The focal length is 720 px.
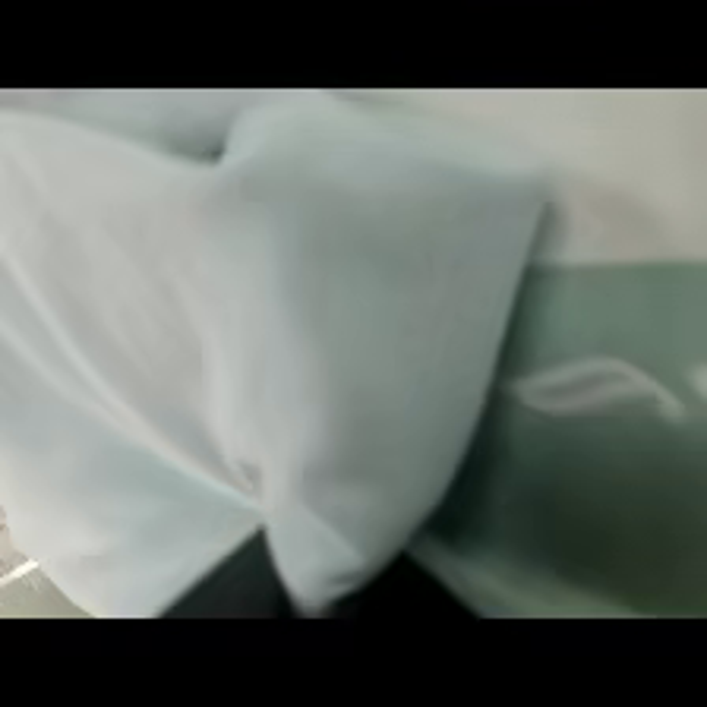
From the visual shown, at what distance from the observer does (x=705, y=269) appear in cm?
10.1

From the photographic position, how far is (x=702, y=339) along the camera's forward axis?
0.347ft
